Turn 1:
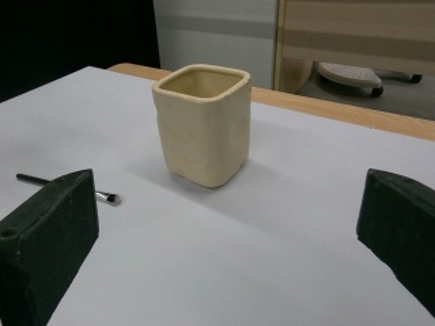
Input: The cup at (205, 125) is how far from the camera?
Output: Around 0.267 m
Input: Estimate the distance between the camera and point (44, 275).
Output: Around 0.063 m
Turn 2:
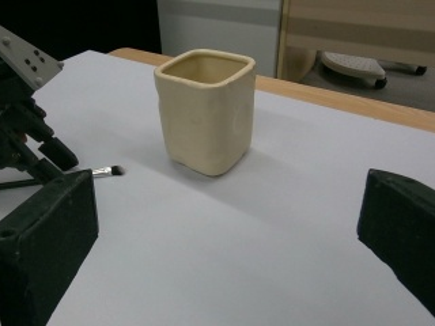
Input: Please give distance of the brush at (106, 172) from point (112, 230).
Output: Around 0.087 m
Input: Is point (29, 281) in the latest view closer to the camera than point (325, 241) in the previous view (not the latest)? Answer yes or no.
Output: Yes
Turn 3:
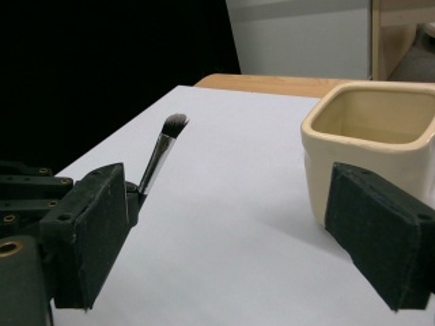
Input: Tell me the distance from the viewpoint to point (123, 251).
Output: Around 0.320 m
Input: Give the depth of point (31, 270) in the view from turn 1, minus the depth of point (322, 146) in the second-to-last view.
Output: -0.299 m
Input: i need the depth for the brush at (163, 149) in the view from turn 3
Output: Around 0.168 m
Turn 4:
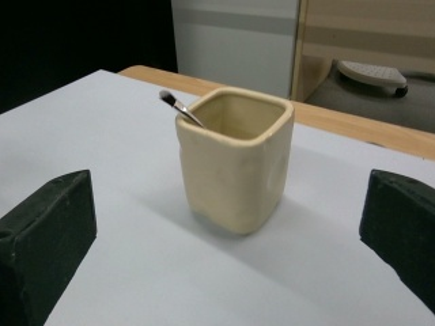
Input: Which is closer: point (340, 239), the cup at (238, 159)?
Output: The cup at (238, 159)
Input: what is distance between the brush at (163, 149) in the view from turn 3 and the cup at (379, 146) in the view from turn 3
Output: Around 0.128 m
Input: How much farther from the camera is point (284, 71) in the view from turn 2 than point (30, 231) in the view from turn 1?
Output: 1.558 m
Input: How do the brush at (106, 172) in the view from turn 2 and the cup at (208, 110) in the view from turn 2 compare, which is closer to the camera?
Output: The cup
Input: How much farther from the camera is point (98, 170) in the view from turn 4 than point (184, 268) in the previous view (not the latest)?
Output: 0.081 m
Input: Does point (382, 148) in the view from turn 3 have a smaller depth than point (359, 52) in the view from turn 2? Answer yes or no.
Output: Yes
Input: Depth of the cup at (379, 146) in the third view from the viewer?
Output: Around 0.181 m
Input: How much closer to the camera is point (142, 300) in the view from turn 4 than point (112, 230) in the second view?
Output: 0.035 m
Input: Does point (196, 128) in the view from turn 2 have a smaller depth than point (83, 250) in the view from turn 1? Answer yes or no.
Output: No
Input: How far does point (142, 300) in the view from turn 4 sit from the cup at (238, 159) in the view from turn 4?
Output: Around 0.136 m
